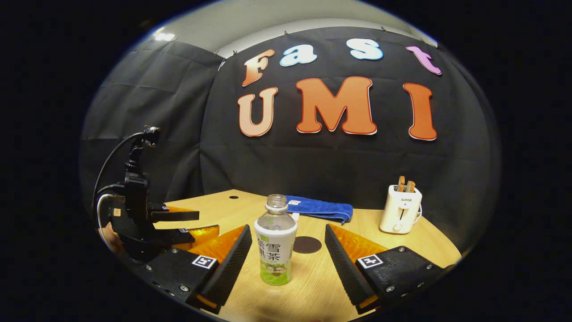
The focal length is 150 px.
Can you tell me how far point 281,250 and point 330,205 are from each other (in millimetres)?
427

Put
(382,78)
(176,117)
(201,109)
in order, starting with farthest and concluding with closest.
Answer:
(201,109), (176,117), (382,78)

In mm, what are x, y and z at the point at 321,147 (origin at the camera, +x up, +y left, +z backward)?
(83, -154, -609)

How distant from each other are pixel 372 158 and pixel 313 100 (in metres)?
0.396

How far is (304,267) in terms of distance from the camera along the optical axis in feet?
0.780

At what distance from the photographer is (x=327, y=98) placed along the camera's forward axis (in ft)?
1.851

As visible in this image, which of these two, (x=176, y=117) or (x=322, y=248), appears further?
(x=176, y=117)

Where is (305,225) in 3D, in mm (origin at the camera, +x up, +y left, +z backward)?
(-238, -64, -448)

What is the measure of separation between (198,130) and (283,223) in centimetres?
102.3

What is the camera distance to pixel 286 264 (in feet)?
0.588

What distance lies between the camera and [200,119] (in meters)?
0.881

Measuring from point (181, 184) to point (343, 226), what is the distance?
950 millimetres

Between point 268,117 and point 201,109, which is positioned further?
point 201,109

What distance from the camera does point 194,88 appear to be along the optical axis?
779mm

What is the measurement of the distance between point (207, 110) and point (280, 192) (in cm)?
92.5

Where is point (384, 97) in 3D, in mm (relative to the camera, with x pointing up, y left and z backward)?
(323, -414, -440)

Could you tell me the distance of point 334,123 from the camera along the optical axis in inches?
22.30

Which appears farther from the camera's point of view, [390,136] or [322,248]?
[390,136]

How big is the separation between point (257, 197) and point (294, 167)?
28.4 centimetres

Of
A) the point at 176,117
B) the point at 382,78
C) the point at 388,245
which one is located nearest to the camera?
the point at 388,245

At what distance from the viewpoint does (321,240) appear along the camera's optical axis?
13.79 inches

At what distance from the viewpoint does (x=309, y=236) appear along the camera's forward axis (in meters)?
0.377

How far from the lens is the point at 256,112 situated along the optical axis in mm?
747
